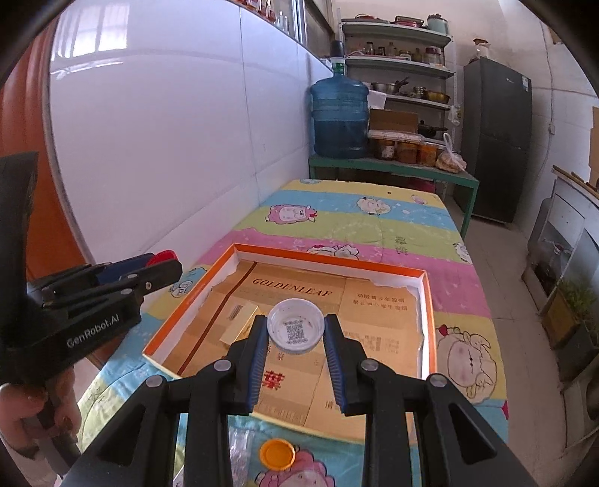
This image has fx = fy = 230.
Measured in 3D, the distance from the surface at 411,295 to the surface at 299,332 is 0.233 m.
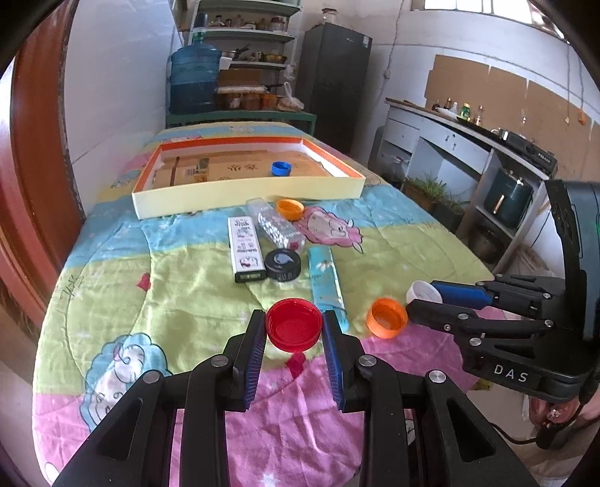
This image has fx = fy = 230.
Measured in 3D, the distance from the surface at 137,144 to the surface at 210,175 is 0.337 m.
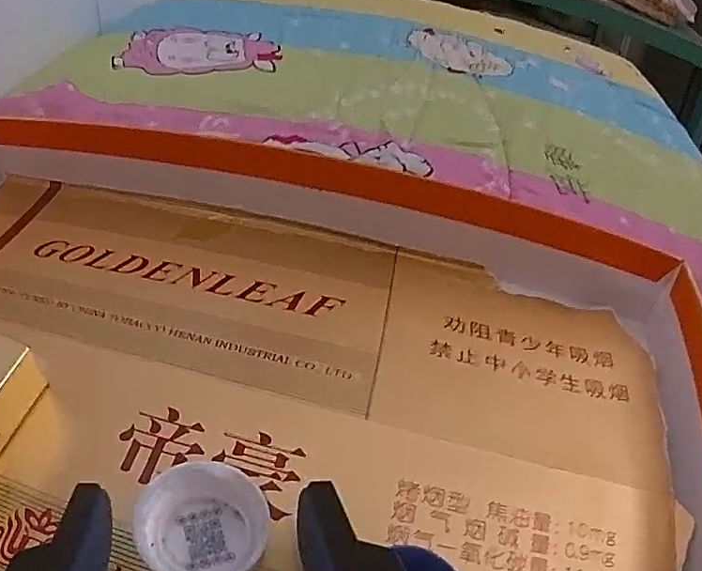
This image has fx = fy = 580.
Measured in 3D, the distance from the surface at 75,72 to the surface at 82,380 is 0.272 m.
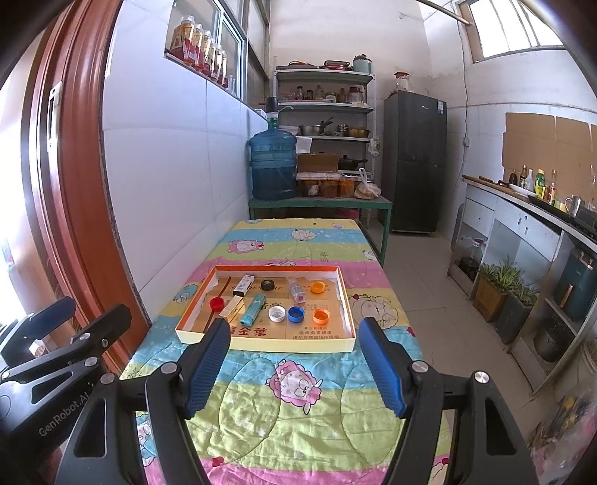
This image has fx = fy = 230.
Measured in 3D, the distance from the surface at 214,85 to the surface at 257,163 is 0.597 m.
